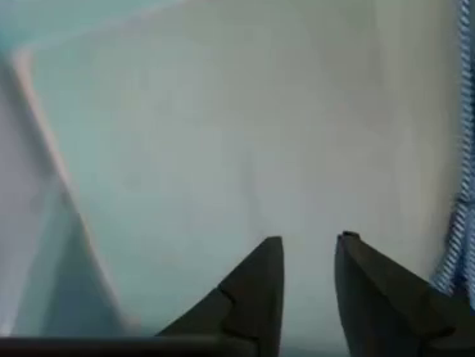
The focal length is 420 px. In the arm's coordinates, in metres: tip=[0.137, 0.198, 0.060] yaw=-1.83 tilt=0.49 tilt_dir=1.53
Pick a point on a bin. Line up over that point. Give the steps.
Bin: at (238, 139)
Going straight down, the gripper lands at: (371, 163)
Offset right in the image ≈ -0.058 m
Offset up in the image ≈ 0.000 m
Image right, in the arm's axes = (cos(yaw), sin(yaw)) = (cos(-1.83), sin(-1.83)) = (-0.256, -0.967)
Image up, in the arm's axes = (-sin(yaw), cos(yaw)) = (0.967, -0.256)
Move = offset right × image right + offset up × image up = -0.058 × (-0.256, -0.967) + 0.000 × (0.967, -0.256) = (0.015, 0.056) m
New position = tip + move = (0.137, 0.198) + (0.015, 0.056) = (0.152, 0.254) m
Length of the move = √(0.015² + 0.056²) = 0.058 m
Lined up to begin with (within 0.02 m)? 0.058 ≥ 0.02, so no
